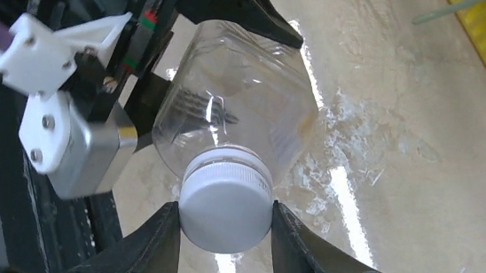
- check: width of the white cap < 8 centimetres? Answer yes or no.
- Yes.
